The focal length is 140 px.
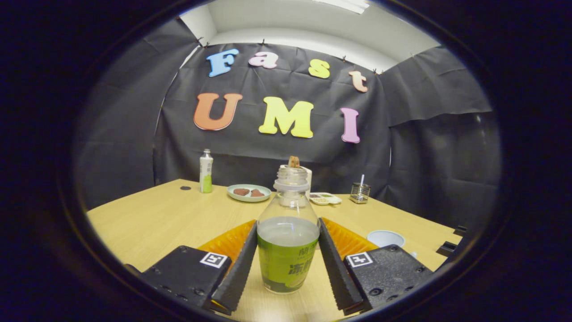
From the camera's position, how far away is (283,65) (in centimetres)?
84.3

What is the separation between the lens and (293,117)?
861 mm

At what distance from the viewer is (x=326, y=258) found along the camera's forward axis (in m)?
0.089

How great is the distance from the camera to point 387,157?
1.024 m

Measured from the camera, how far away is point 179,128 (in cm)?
66.9

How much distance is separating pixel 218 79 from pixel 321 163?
3.227 feet

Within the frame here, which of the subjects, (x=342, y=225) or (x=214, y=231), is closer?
(x=214, y=231)

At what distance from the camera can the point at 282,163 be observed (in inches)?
33.04

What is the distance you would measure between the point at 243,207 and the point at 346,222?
1.137 feet

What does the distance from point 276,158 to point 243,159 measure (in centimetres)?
19.4

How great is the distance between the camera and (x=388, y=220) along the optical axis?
15.22 inches

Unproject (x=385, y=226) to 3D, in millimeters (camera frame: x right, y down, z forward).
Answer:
(304, 227, 341)

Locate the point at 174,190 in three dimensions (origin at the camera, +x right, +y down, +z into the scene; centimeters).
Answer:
(-49.4, 13.1, 45.8)

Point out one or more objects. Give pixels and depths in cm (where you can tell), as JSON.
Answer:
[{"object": "wooden table", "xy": [156, 219]}, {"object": "small dark round disc", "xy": [185, 188], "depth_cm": 52.9}, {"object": "plate", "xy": [249, 193], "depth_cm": 62.9}, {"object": "pale cup", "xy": [386, 238]}, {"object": "white roll", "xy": [306, 175]}, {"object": "wire holder", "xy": [360, 192]}]

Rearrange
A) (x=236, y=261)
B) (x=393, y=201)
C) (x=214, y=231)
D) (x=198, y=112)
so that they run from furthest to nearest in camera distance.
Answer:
(x=393, y=201), (x=198, y=112), (x=214, y=231), (x=236, y=261)

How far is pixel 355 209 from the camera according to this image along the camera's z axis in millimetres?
533

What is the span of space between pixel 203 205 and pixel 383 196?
1.279 metres

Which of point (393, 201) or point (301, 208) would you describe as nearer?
point (301, 208)
